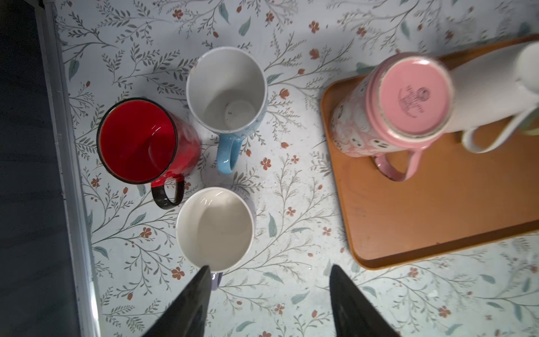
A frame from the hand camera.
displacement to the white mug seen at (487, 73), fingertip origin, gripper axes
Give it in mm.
Move 240 mm right, 82 mm up and 167 mm forward.
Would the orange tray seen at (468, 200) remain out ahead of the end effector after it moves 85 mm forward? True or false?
true
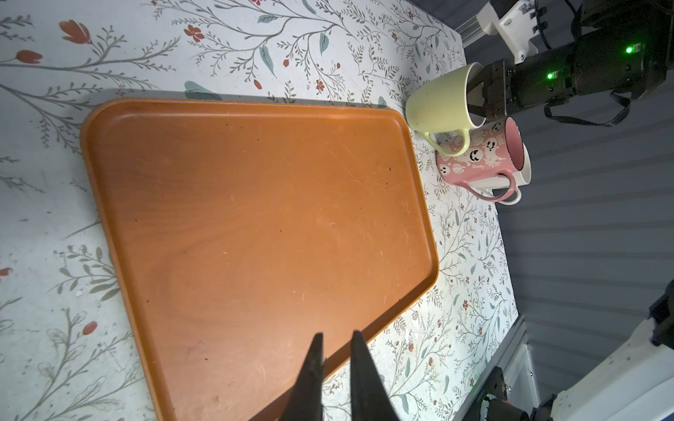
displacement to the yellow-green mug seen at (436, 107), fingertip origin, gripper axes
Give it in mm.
Move 150 mm right, 57 mm up and 319 mm forward.
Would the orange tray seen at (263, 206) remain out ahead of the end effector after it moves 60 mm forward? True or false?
true
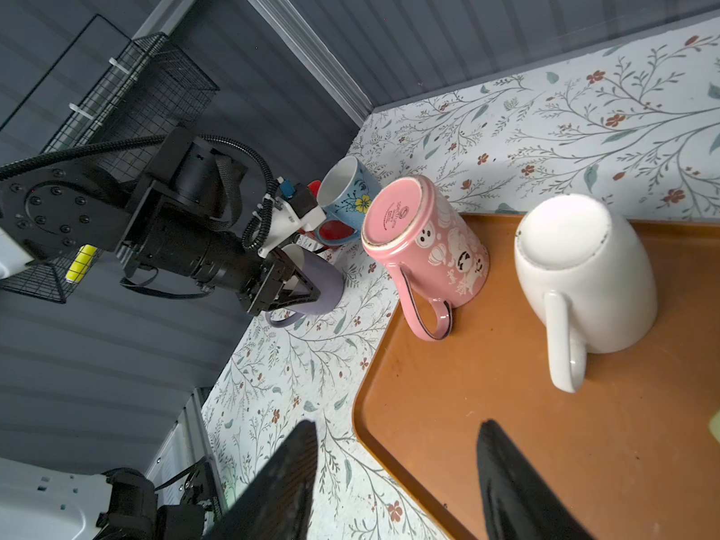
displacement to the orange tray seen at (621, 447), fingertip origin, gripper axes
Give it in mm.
Move 145 mm right, 101 mm down and 67 mm forward.
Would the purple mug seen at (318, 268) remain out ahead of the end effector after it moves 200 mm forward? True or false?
true
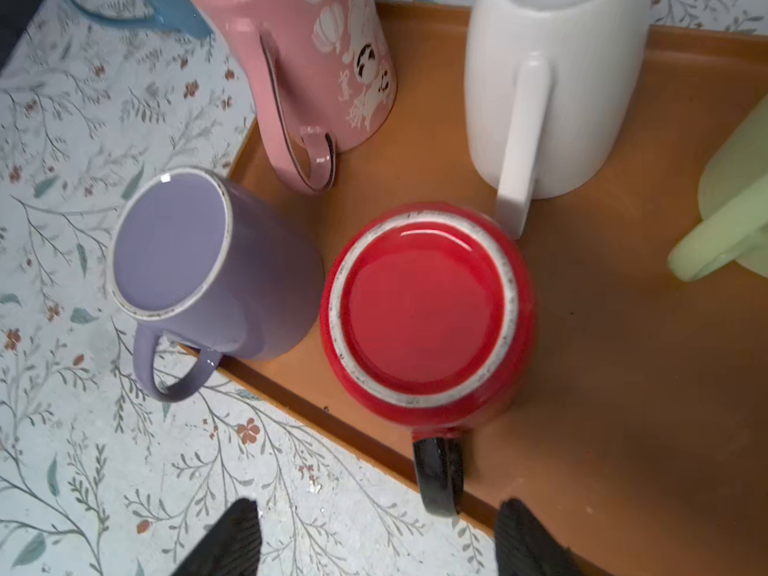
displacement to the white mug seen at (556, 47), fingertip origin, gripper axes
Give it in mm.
Move 63 mm right, 100 mm up and 105 mm forward.
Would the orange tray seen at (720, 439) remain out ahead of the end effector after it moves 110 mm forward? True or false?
false
